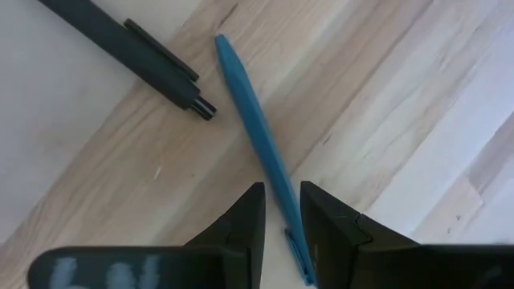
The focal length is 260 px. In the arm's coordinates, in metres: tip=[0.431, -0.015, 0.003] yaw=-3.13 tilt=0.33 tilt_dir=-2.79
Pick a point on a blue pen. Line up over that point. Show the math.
Blue pen: at (256, 140)
Going straight down, the gripper lands at: (274, 180)
Error right in the picture ≈ -0.009 m
Error up in the picture ≈ 0.019 m
Picture right, in the arm's axes = (cos(yaw), sin(yaw)) = (cos(-3.13), sin(-3.13)) = (-1.000, -0.012)
Picture up, in the arm's axes = (-sin(yaw), cos(yaw)) = (0.012, -1.000)
Move = error right * picture right + error up * picture up = -0.009 * (-1.000, -0.012) + 0.019 * (0.012, -1.000) = (0.009, -0.019) m
Target = tip + move = (0.431, -0.015) + (0.009, -0.019) = (0.440, -0.034) m
Distance to move = sqrt(0.009^2 + (-0.019)^2) = 0.021 m
Lined up before the move (within 0.02 m)? 0.021 >= 0.02, so no
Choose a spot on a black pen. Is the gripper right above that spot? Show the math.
Black pen: at (128, 49)
Going straight down, the gripper lands at: (274, 180)
Error right in the picture ≈ -0.054 m
Error up in the picture ≈ 0.054 m
Picture right, in the arm's axes = (cos(yaw), sin(yaw)) = (cos(-3.13), sin(-3.13)) = (-1.000, -0.012)
Picture up, in the arm's axes = (-sin(yaw), cos(yaw)) = (0.012, -1.000)
Move = error right * picture right + error up * picture up = -0.054 * (-1.000, -0.012) + 0.054 * (0.012, -1.000) = (0.055, -0.053) m
Target = tip + move = (0.431, -0.015) + (0.055, -0.053) = (0.486, -0.068) m
Distance to move = sqrt(0.055^2 + (-0.053)^2) = 0.076 m
Lined up (within 0.02 m)? 0.076 >= 0.02, so no
